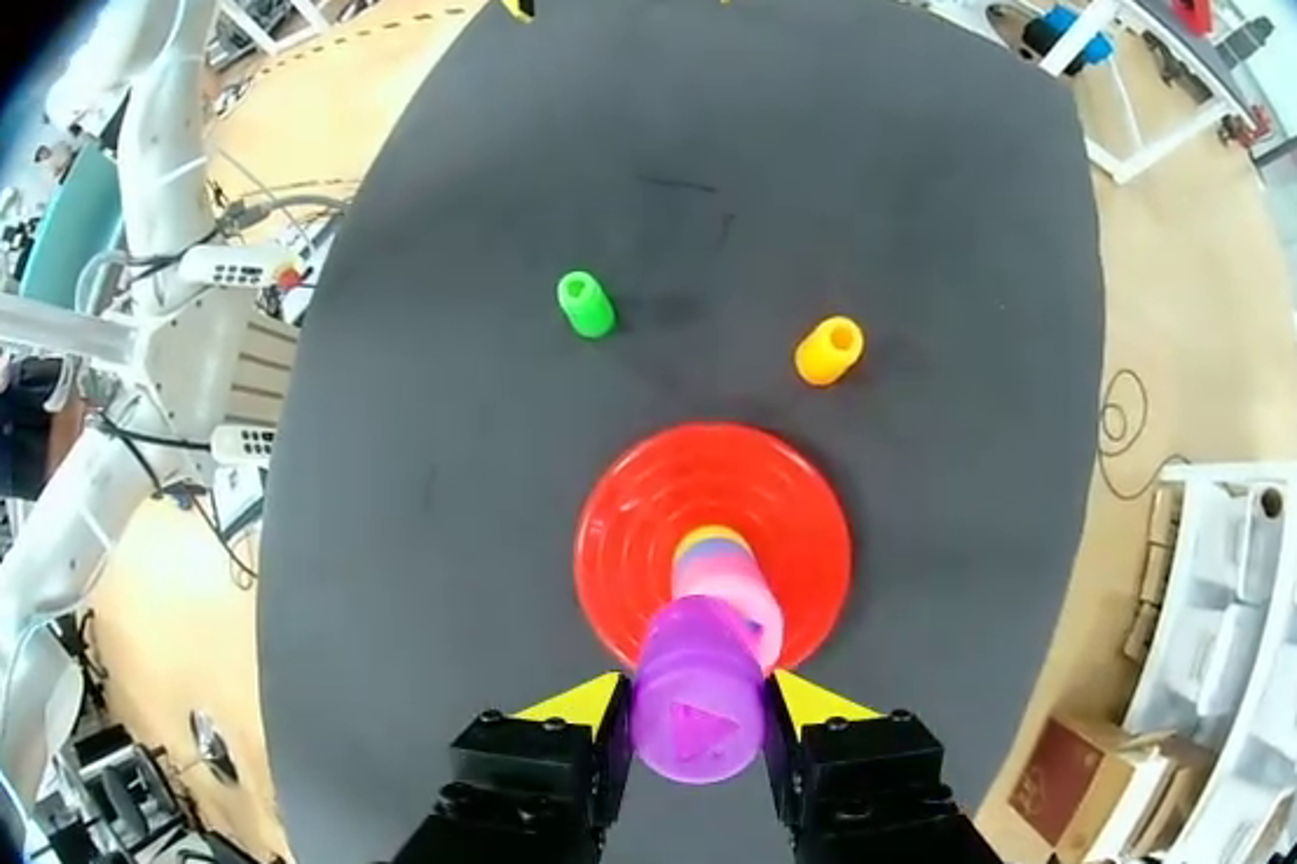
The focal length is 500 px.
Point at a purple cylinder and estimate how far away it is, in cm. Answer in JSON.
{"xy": [698, 689], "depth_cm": 11.4}
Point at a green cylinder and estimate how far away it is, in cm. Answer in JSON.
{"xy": [588, 310], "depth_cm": 26.7}
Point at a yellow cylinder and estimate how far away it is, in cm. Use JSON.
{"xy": [827, 352], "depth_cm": 26.5}
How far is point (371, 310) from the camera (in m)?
0.306
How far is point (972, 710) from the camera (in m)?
0.319
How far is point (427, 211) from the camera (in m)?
0.303
